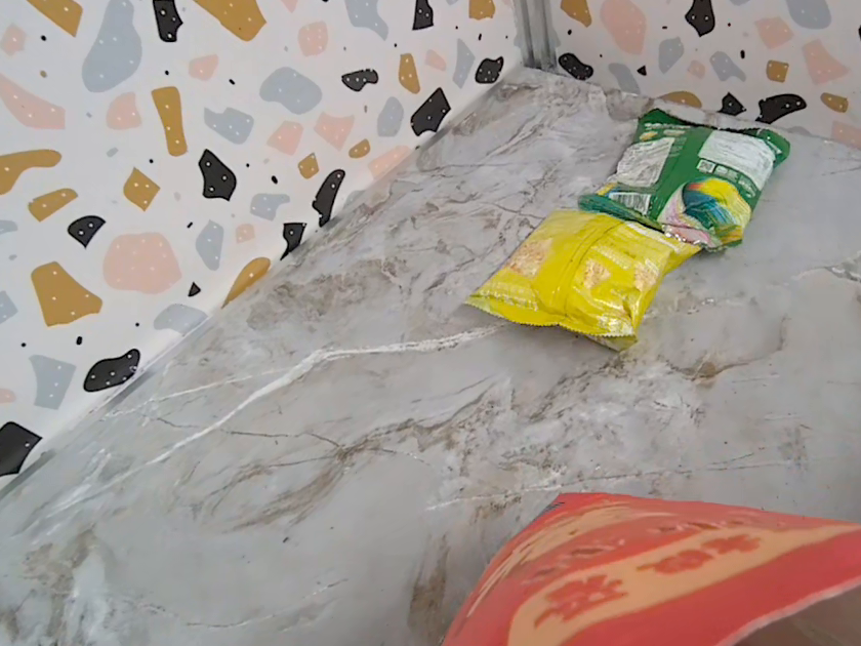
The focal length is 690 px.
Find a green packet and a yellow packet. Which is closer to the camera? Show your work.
Green packet: pixel (689, 177), depth: about 53.5 cm
Yellow packet: pixel (586, 272), depth: about 47.2 cm
Comparison: 47.2 < 53.5
Closer to the camera: yellow packet
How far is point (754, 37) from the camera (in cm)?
66.0
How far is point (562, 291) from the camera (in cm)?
47.0
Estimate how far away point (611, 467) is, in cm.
43.1
